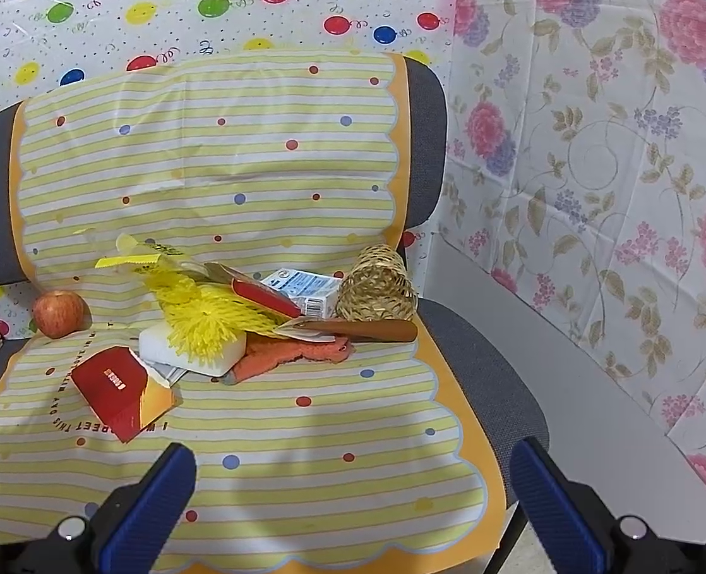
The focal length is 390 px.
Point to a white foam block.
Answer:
[226, 356]

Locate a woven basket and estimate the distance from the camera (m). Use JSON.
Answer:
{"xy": [377, 286], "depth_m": 0.452}

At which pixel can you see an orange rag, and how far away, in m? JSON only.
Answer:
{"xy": [289, 356], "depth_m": 0.407}

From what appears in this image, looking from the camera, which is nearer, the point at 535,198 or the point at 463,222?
the point at 535,198

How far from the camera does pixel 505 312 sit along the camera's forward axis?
0.713 m

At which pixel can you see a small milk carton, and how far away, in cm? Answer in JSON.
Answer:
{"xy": [305, 289], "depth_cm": 50.8}

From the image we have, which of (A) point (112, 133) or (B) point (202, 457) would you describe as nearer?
(B) point (202, 457)

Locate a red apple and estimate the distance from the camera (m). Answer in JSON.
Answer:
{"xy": [60, 313], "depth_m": 0.435}

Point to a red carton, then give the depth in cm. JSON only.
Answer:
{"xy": [118, 384], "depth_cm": 33.1}

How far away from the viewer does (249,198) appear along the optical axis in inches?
19.28

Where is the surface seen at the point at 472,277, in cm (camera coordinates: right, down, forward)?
(25.0, -2.3, 79.6)

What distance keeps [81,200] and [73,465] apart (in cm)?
34.0

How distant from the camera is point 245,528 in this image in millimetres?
242

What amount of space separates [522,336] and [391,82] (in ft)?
1.608

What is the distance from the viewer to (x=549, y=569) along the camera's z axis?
564mm

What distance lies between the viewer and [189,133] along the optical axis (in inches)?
17.28

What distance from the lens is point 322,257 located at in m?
0.554

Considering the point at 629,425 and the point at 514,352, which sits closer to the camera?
the point at 629,425

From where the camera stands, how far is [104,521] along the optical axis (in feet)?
0.199

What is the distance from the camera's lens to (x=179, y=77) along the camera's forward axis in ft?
1.397

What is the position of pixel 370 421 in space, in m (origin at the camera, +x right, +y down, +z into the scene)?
(0.017, 0.124, 0.344)

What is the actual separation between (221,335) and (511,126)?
59.0 centimetres

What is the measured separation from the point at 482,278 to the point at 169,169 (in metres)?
0.604
